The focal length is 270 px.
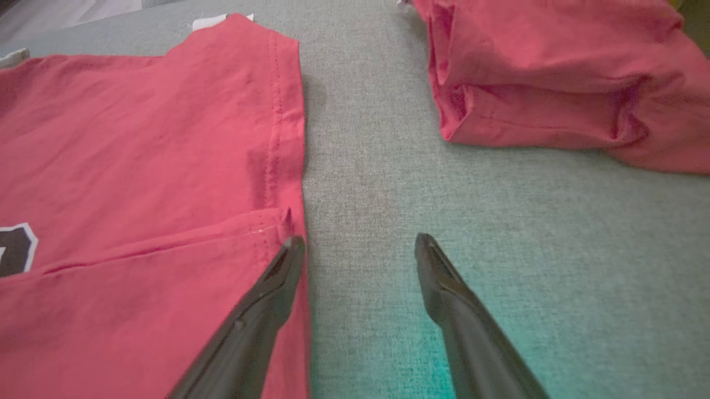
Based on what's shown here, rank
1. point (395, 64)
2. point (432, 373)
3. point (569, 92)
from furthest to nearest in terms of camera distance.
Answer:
1. point (395, 64)
2. point (569, 92)
3. point (432, 373)

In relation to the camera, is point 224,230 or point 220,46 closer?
point 224,230

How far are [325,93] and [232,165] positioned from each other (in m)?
0.069

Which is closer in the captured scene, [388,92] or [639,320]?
[639,320]

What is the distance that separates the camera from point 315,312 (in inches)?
4.24

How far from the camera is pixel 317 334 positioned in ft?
0.343

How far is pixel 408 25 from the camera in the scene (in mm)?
190

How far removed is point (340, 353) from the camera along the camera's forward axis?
101 millimetres

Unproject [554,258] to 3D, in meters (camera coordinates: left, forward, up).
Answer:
(-0.081, 0.110, -0.015)

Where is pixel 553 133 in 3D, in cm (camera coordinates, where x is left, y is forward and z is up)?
(-9.2, 12.4, 4.1)

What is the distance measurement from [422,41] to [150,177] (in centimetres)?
18.1

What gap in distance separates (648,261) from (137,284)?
0.211 meters

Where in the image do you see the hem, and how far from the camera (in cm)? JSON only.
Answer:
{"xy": [534, 135], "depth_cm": 12.6}

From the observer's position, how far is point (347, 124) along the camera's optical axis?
5.75 inches

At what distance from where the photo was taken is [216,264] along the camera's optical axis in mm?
110

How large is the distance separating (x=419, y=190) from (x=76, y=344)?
0.157 meters

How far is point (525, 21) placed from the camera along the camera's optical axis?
0.116m

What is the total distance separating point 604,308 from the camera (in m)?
0.101
